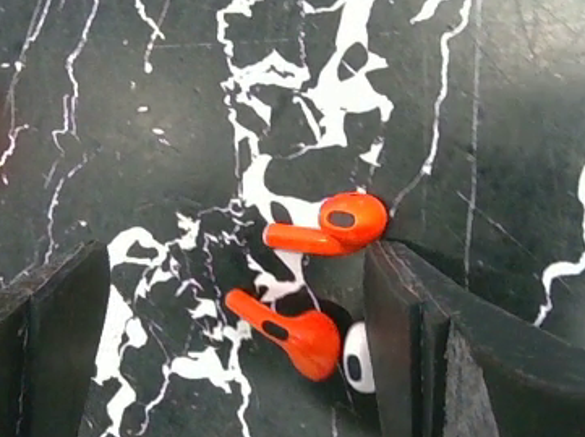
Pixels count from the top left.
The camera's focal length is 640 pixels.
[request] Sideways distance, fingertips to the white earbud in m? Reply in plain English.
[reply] Estimate: 0.030m right.
